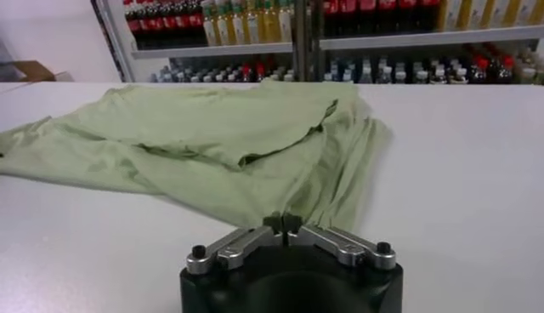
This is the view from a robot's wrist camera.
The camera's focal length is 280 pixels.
- Which is the more distant of pixel (312, 64) and pixel (138, 26)?
- Pixel (138, 26), by depth.
- Which one is more distant from the lens: pixel (518, 278) or pixel (41, 25)?
- Looks like pixel (41, 25).
- How far off is pixel (118, 264) from whoever took this picture? Report lengths in mm.
- Roughly 242mm.
- Guess how far pixel (119, 41) is from the lens. Report lengths in mm.
- Depth: 2103mm.
- What is the distance between the camera and pixel (156, 88)? Report lengths in mm.
- Somewhere near 610mm.
